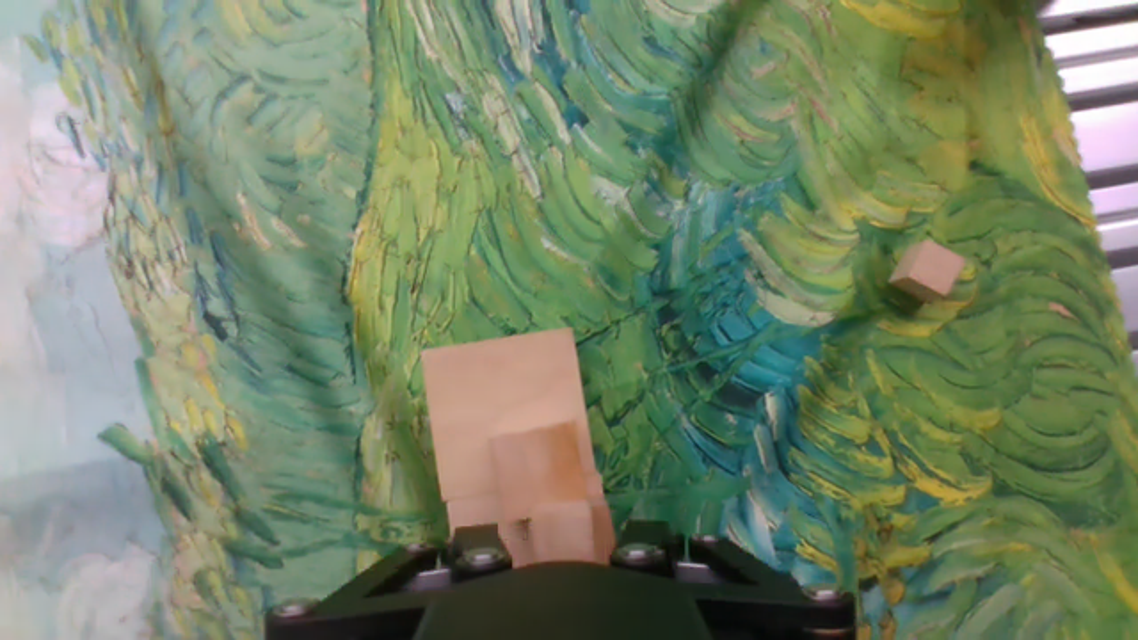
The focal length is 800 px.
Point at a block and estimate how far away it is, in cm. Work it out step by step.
Position in the image: (930, 267)
Opposite edges: (914, 296), (941, 246)
Size in pixels = sqrt((941 - 914)^2 + (296 - 246)^2) = 57 px
Actual size: about 2.5 cm
Depth = focal length * actual size / size in pixels = 800 * 2.5 / 57 = 35.1 cm
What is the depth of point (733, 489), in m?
0.370
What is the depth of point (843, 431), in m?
0.377
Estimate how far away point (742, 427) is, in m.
0.372
